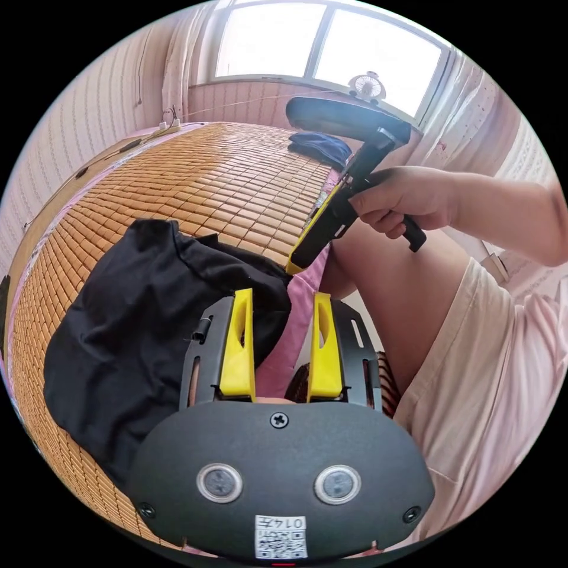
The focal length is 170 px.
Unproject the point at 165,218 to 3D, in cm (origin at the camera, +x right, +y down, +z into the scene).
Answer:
(-22.0, -13.2, 24.1)

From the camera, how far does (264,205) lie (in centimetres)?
29.6

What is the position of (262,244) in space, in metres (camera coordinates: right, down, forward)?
(-0.037, -0.072, 0.249)

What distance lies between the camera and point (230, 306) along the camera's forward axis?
3.87 inches

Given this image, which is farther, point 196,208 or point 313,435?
point 196,208

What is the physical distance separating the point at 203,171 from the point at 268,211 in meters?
0.245

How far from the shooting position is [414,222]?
5.72 inches

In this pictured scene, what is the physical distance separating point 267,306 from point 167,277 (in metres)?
0.139

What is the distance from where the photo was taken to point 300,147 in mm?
460

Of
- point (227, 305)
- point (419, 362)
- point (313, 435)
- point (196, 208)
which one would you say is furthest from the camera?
point (196, 208)

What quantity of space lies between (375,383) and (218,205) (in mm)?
338

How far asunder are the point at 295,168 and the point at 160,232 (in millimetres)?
396

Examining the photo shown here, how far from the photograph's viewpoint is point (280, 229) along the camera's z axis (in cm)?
27.3

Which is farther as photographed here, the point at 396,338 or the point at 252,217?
the point at 252,217

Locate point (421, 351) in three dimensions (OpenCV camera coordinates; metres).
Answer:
(0.169, 0.076, 0.159)

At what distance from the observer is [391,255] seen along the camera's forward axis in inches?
8.27

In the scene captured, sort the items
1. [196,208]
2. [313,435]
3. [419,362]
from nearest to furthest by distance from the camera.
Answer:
[313,435] → [419,362] → [196,208]

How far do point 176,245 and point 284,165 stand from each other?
39.1 cm

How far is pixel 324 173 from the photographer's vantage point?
1.393 ft

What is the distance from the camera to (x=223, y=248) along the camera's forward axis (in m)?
0.217

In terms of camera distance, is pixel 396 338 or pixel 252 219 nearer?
pixel 396 338

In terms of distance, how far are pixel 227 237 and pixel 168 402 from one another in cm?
23.4

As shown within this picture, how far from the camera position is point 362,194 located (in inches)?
4.55
